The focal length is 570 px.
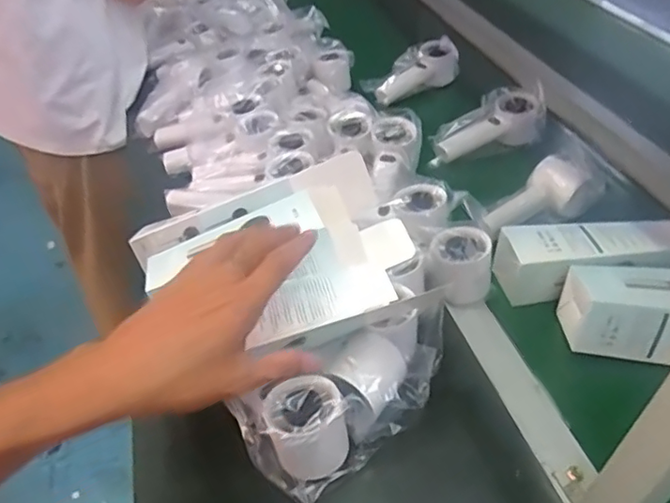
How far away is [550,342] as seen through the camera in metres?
0.556

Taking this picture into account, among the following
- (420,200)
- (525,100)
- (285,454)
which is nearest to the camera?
(285,454)

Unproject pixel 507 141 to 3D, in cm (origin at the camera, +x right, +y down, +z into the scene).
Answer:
(25.0, -16.0, 82.8)

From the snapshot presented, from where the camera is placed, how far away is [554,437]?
468mm

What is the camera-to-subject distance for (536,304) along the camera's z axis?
57.8cm

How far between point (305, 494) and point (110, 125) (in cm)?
71.2

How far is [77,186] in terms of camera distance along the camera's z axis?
98.4cm

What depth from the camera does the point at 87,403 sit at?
30.5cm

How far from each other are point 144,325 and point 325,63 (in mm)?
665

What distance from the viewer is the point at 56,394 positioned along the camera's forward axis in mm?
308

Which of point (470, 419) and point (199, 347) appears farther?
point (470, 419)

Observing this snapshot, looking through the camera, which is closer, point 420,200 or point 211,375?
point 211,375

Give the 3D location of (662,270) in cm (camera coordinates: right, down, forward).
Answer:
(30.2, 1.8, 52.4)

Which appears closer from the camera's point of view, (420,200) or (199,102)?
(420,200)

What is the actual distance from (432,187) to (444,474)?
303 mm

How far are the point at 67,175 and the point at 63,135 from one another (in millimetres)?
91

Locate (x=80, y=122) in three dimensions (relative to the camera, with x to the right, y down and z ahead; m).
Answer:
(-0.402, -0.204, 0.898)

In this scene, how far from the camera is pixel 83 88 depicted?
0.886 meters

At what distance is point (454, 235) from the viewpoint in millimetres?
561

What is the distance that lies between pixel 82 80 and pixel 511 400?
0.773 meters

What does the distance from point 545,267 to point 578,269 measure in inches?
1.16

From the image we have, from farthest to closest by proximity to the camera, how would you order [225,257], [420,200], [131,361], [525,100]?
1. [525,100]
2. [420,200]
3. [225,257]
4. [131,361]

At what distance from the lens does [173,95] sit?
2.819ft
